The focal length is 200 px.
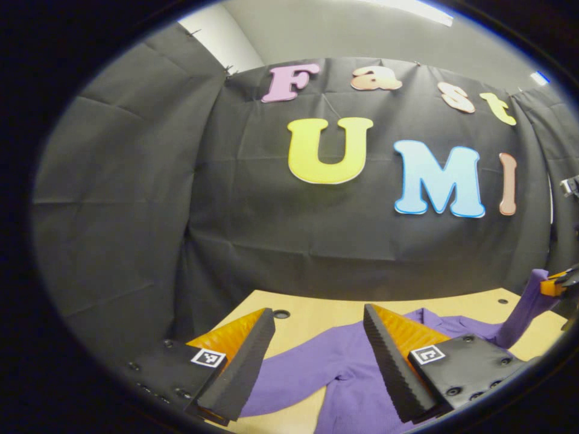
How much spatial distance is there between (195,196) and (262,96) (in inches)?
26.48

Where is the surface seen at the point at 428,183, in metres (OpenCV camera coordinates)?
(0.509, -0.149, 0.572)

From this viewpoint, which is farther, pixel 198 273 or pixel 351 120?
pixel 198 273

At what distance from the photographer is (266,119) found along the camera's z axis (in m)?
0.804

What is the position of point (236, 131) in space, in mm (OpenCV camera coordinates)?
(-274, -478, 846)

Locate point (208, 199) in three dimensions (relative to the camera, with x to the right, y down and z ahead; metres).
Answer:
(-0.390, -0.097, 0.865)

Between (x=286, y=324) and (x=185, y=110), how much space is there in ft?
3.868

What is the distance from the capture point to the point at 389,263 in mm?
624

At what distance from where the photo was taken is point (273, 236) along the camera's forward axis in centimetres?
75.7

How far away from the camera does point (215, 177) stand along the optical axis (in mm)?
860

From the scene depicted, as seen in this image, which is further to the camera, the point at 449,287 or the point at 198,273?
the point at 198,273

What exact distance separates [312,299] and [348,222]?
0.356m

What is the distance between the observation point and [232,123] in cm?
85.9

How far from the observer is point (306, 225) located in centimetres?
71.9

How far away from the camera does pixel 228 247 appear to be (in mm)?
824

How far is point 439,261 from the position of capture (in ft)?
1.844

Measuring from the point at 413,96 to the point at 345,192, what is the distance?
0.657 meters

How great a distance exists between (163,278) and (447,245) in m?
1.269

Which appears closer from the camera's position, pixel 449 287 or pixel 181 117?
pixel 449 287

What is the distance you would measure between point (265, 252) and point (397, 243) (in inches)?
20.17

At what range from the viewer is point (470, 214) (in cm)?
50.8
